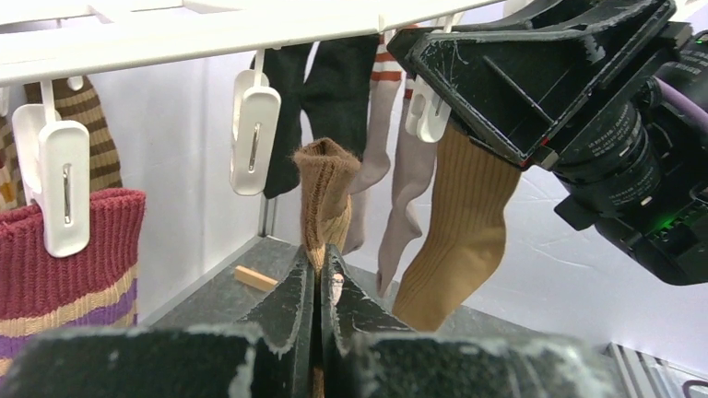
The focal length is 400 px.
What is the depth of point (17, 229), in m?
0.14
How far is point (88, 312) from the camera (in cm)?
17.0
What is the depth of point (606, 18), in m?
0.19
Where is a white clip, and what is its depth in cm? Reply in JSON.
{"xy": [50, 139], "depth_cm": 12.9}
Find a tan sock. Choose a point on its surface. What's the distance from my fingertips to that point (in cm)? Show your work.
Where the fingertips would meet: pixel (319, 252), depth: about 14.9 cm
Tan sock: pixel (327, 165), depth: about 12.2 cm
Forward = object depth - fingertip depth = 12.2 - 14.9 = -2.7 cm
Right of the fingertips: about 0.3 cm
Down from the fingertips: about -3.0 cm
Straight-line distance = sqrt(forward^2 + right^2 + down^2) = sqrt((-2.7)^2 + 0.3^2 + (-3.0)^2) = 4.0 cm
